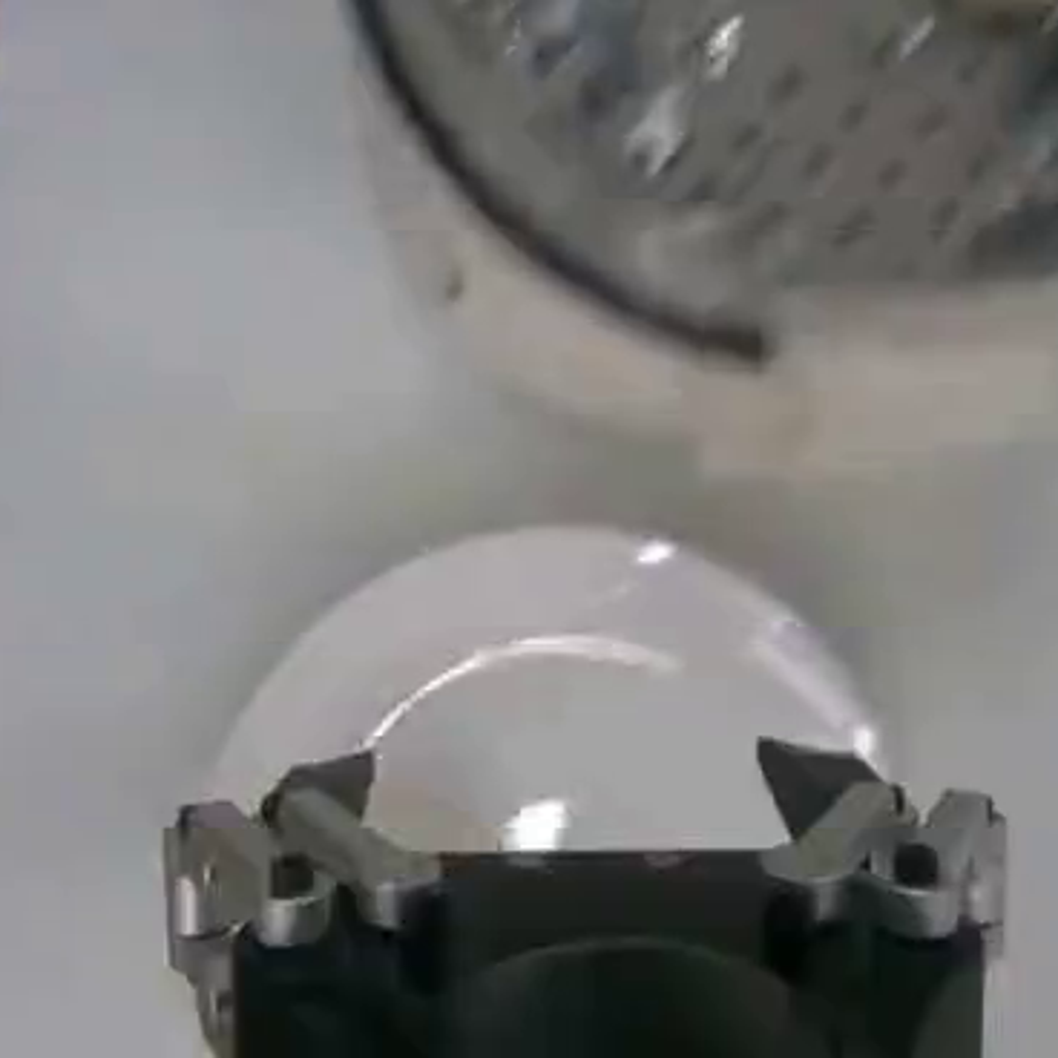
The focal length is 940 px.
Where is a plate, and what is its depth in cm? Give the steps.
Location: (562, 674)
Edge pixels: (260, 690), (852, 690)
Size in the image = 852 - 260 = 592 px
Actual size ~ 25.6 cm
Distance = focal length * actual size / size in the image = 940 * 25.6 / 592 = 40.6 cm
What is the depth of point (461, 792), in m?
0.406
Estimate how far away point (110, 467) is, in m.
0.403
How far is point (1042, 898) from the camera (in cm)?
44.8
